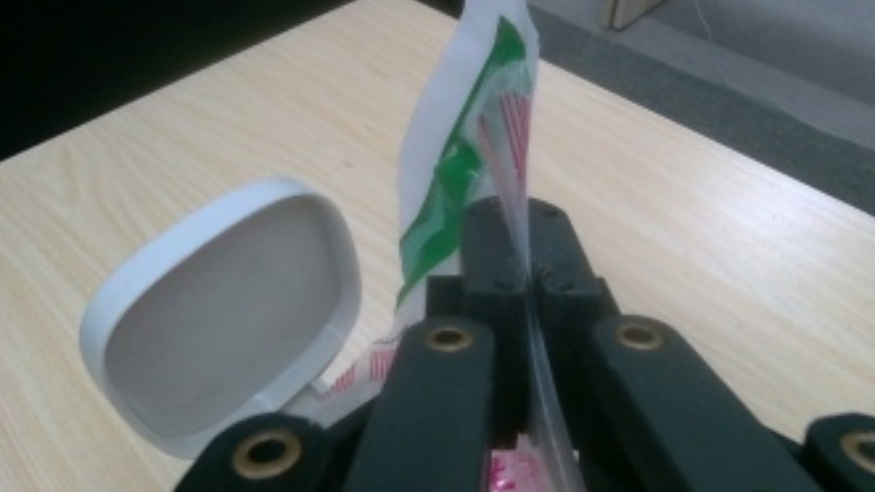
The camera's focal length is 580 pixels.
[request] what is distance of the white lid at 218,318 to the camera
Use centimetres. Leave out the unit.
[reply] 15.3
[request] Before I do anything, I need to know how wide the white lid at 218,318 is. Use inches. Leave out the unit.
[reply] 2.9
